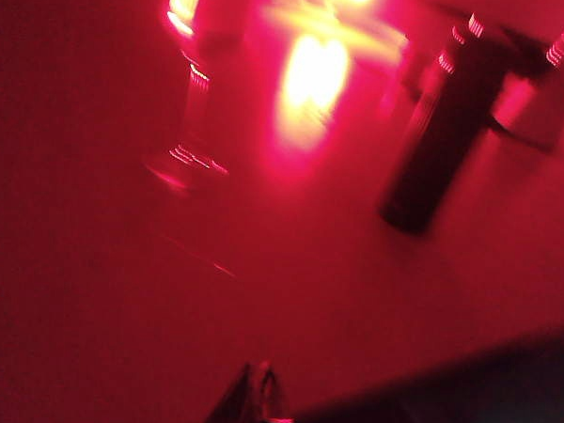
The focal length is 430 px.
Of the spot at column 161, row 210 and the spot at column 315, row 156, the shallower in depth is the spot at column 161, row 210.
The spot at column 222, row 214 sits 397 millimeters from the camera.
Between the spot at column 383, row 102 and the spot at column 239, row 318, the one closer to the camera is the spot at column 239, row 318.
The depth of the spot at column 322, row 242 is 404 millimeters.
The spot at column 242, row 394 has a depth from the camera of 89 millimeters.
